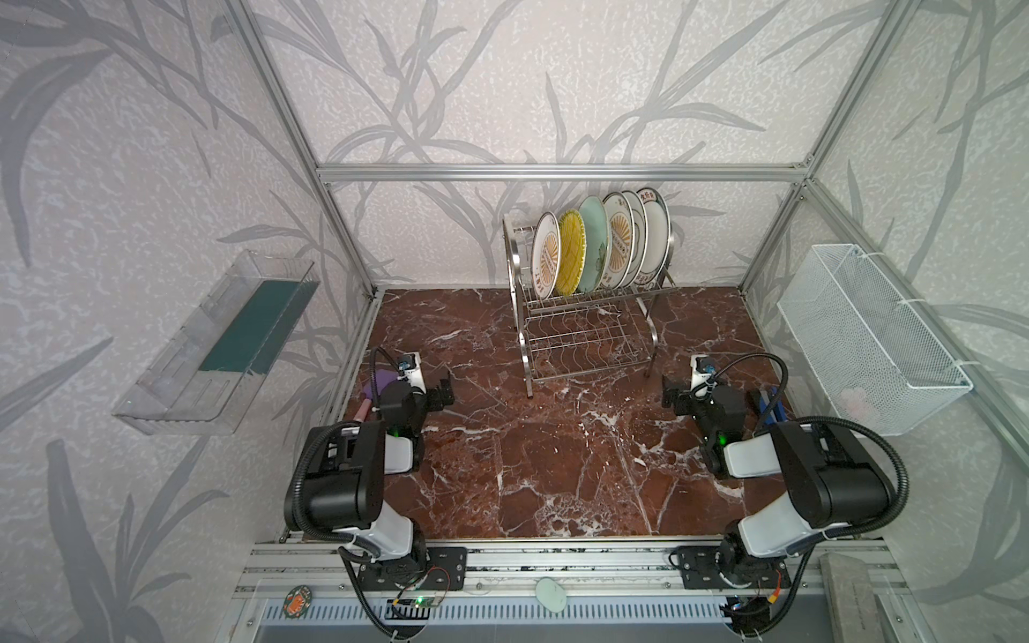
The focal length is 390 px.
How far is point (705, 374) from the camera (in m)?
0.815
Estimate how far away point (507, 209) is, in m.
1.072
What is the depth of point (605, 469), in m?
0.877
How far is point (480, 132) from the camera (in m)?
0.915
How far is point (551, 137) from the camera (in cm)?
92.7
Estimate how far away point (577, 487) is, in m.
0.854
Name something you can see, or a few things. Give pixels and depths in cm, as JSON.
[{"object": "white plate green text rim", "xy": [658, 245], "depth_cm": 79.5}, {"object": "white plate black quatrefoil", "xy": [635, 201], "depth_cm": 75.3}]
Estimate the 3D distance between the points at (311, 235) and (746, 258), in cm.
122.2
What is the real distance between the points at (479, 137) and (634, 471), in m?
0.844
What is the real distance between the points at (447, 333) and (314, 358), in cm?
33.7
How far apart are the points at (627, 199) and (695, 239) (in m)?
0.506
